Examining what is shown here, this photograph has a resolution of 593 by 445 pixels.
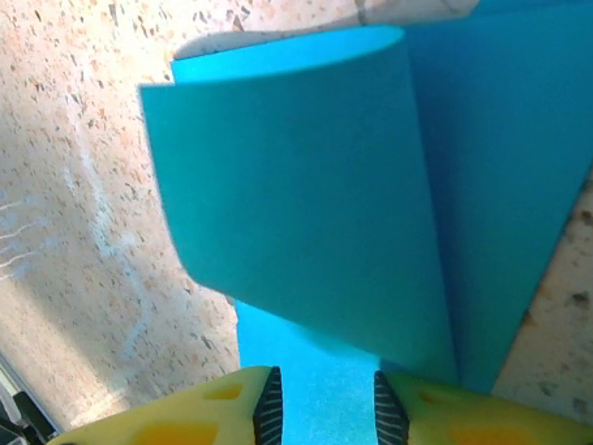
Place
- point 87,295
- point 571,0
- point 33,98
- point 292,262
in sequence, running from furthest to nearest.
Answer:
point 87,295 → point 33,98 → point 292,262 → point 571,0

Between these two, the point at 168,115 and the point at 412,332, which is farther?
the point at 168,115

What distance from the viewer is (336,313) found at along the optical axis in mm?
88

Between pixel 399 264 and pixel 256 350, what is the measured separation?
5.6 cm

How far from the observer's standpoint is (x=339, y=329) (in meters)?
0.090

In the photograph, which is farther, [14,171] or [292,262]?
[14,171]

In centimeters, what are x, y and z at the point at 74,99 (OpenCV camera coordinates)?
(-6.0, -3.3, 14.0)

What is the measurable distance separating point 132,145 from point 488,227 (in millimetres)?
93

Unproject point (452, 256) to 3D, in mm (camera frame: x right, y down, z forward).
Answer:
(21, 5, 67)

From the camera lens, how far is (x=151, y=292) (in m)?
0.159

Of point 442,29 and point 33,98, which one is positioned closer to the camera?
point 442,29

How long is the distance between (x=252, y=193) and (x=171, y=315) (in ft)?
0.250

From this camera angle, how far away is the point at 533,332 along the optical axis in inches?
2.60

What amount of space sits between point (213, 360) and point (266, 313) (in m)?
0.047

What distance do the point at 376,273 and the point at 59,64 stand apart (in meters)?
0.109

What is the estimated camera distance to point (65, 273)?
0.222 meters

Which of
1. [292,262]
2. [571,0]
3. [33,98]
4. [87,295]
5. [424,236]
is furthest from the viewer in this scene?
[87,295]

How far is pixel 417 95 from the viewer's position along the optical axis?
61 millimetres

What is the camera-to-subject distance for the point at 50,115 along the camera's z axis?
0.521 ft

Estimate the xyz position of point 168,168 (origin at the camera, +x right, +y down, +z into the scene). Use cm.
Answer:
(-2.8, -1.2, 11.4)

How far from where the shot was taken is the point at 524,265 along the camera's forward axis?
0.061 metres

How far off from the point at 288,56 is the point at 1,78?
14.5 cm

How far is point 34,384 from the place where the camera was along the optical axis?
17.81 inches
